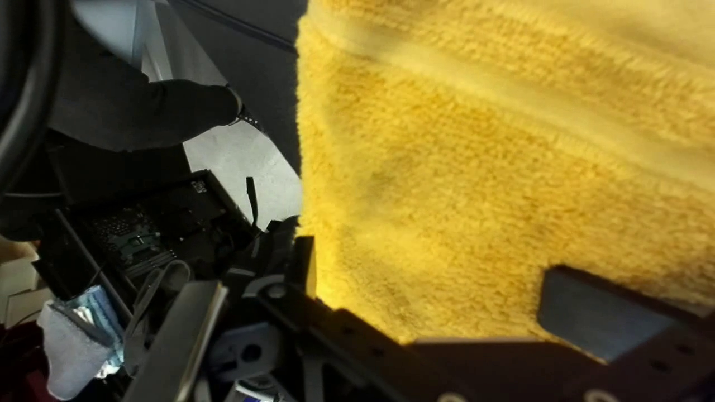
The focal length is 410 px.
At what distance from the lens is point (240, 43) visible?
27.4 centimetres

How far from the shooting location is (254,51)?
0.268m

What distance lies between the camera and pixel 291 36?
24.8cm

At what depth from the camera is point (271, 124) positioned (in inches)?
10.93

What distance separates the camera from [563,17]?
0.117 meters

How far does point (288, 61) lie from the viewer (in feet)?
0.824

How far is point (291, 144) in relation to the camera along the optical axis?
0.270 metres
